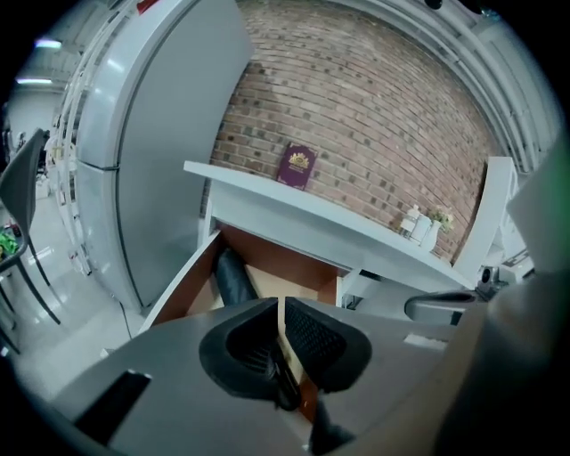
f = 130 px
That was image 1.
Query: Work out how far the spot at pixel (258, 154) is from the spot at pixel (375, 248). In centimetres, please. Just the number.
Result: 72.2
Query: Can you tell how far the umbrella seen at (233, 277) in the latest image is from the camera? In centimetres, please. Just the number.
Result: 25.4
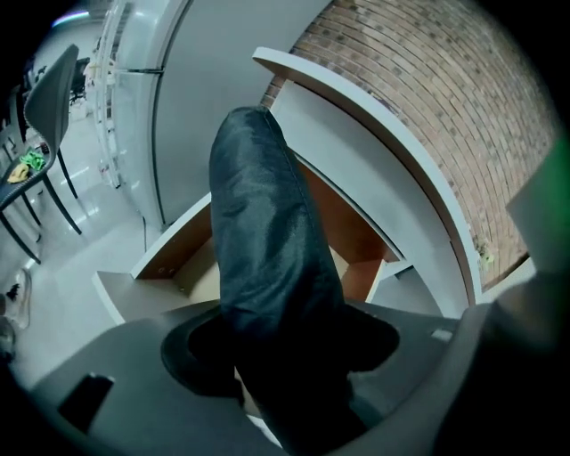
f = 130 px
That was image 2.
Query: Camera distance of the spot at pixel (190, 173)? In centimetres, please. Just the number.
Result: 51.5
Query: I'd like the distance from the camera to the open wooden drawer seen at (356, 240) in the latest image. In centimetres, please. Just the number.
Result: 23.0
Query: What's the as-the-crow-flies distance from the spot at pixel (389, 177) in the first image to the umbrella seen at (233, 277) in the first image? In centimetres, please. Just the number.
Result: 92.4
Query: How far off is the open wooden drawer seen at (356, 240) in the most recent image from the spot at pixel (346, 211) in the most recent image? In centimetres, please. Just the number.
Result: 6.9
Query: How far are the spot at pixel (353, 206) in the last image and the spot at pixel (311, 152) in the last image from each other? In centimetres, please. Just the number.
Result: 9.6
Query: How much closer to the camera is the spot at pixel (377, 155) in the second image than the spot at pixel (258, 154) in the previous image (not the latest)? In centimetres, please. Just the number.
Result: 56.1
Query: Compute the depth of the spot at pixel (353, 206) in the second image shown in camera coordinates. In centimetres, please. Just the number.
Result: 18.3
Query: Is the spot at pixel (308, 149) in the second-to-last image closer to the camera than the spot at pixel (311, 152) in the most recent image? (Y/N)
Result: N.
